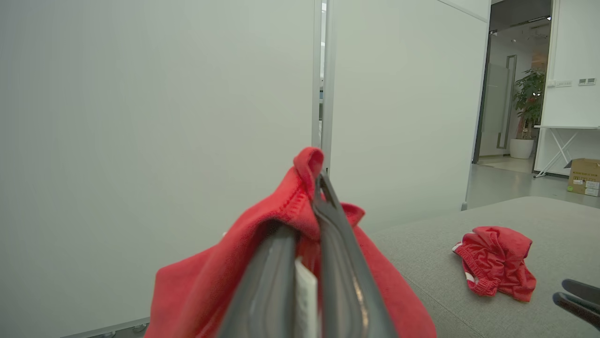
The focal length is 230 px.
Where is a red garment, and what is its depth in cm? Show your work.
Position in the image: (492, 249)
Opposite edges: (490, 296), (499, 226)
Size in the image = sqrt((499 - 490)^2 + (296 - 226)^2) = 71 px
Actual size ≈ 13.4 cm
Distance = focal length * actual size / size in the image = 230 * 13.4 / 71 = 43.4 cm
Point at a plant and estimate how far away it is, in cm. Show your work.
Position in the image: (532, 83)
Opposite edges: (524, 138), (531, 69)
Size in the image = sqrt((531 - 524)^2 + (138 - 69)^2) = 69 px
Actual size ≈ 133.1 cm
Distance = focal length * actual size / size in the image = 230 * 133.1 / 69 = 443.7 cm
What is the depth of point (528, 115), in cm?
419.7
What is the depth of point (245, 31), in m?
0.669
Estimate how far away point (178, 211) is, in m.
0.667
